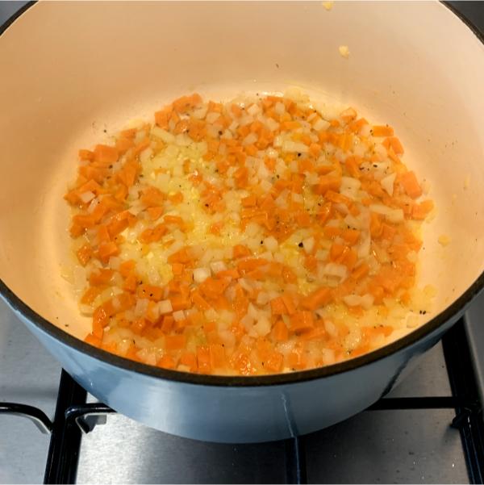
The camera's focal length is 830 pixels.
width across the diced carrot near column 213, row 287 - 1.0 cm.
